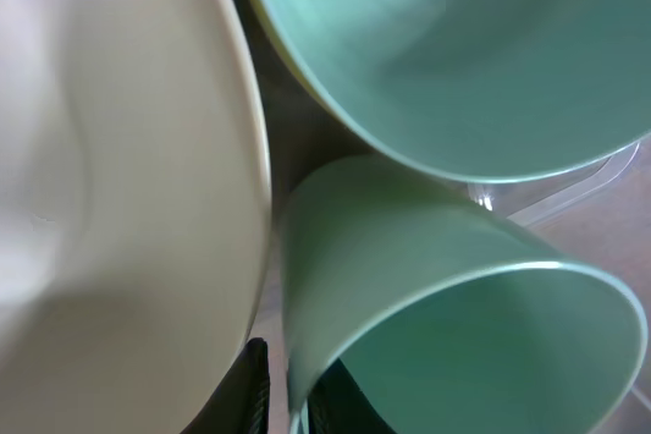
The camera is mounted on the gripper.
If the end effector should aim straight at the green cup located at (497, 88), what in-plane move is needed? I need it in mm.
Right 57 millimetres; up 57 millimetres.
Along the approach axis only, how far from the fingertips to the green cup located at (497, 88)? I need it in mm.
41 millimetres.
